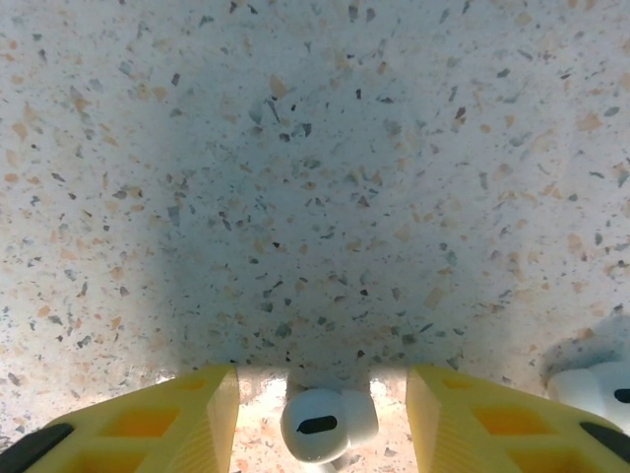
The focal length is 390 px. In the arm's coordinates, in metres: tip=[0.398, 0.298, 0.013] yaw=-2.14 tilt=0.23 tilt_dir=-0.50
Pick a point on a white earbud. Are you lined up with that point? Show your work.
White earbud: pixel (317, 426)
Spot straight below the gripper: (322, 383)
Error right in the image ≈ 0.000 m
Error up in the image ≈ -0.001 m
Image right, in the arm's axes = (cos(yaw), sin(yaw)) = (cos(-2.14), sin(-2.14)) = (-0.539, -0.842)
Image up, in the arm's axes = (-sin(yaw), cos(yaw)) = (0.842, -0.539)
Move = error right × image right + error up × image up = 0.000 × (-0.539, -0.842) + (-0.001) × (0.842, -0.539) = (-0.001, 0.001) m
Target = tip + move = (0.398, 0.298) + (-0.001, 0.001) = (0.397, 0.299) m
Length of the move = √((-0.001)² + 0.001²) = 0.001 m
Lined up (within 0.02 m)? 0.001 < 0.02, so yes
